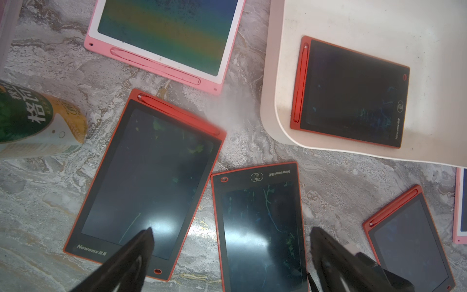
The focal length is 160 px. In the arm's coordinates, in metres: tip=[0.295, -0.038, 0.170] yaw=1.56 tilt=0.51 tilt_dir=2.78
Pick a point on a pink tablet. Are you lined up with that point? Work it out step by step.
Pink tablet: pixel (174, 38)
Going straight down, the gripper lands at: (212, 180)
Gap right in the picture ≈ -0.054 m
Gap up in the picture ≈ 0.194 m
Picture right, in the arm's axes = (cos(yaw), sin(yaw)) = (cos(1.56), sin(1.56)) = (0.011, 1.000)
Picture up, in the arm's axes = (-sin(yaw), cos(yaw)) = (-1.000, 0.011)
Move = gap right * picture right + gap up * picture up = -0.054 * (0.011, 1.000) + 0.194 * (-1.000, 0.011) = (-0.195, -0.052) m
Target = tip + move = (0.295, -0.038) + (-0.195, -0.052) = (0.100, -0.090) m
Length of the move = sqrt((-0.195)^2 + (-0.052)^2) = 0.202 m
Lined up (within 0.02 m)? 0.202 >= 0.02, so no
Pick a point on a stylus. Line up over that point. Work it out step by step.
Stylus: pixel (305, 54)
Going straight down, the gripper lands at: (212, 180)
Gap right in the picture ≈ 0.150 m
Gap up in the picture ≈ 0.189 m
Picture right, in the arm's axes = (cos(yaw), sin(yaw)) = (cos(1.56), sin(1.56)) = (0.011, 1.000)
Picture up, in the arm's axes = (-sin(yaw), cos(yaw)) = (-1.000, 0.011)
Move = gap right * picture right + gap up * picture up = 0.150 * (0.011, 1.000) + 0.189 * (-1.000, 0.011) = (-0.187, 0.152) m
Target = tip + move = (0.295, -0.038) + (-0.187, 0.152) = (0.108, 0.114) m
Length of the move = sqrt((-0.187)^2 + 0.152^2) = 0.241 m
Lined up before moving (within 0.02 m)? 0.241 >= 0.02, so no
